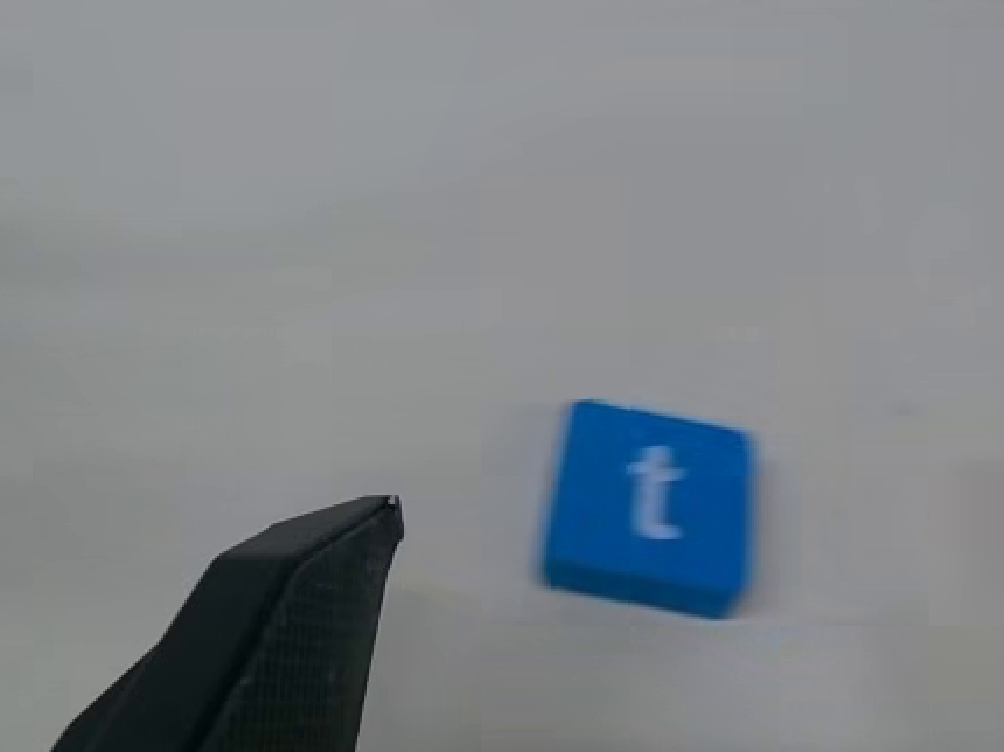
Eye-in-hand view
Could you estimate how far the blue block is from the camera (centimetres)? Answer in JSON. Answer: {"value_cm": 14.0}
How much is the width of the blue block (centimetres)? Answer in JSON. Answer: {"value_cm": 3.0}
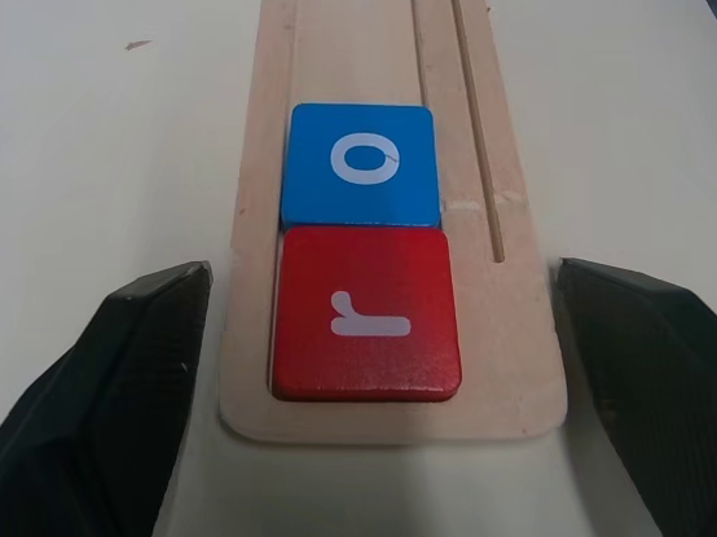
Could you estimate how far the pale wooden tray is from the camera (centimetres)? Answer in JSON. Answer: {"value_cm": 13.0}
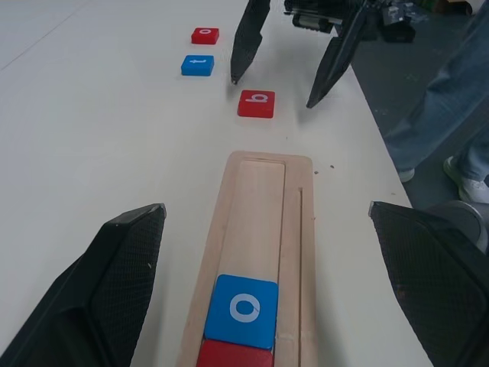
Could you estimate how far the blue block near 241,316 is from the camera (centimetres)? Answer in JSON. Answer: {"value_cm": 12.5}
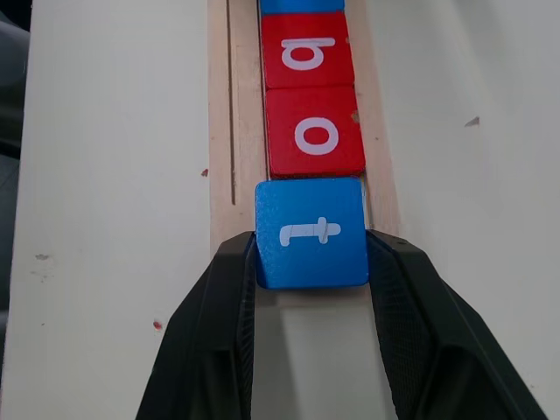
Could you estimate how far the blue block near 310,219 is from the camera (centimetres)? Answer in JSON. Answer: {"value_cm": 9.8}
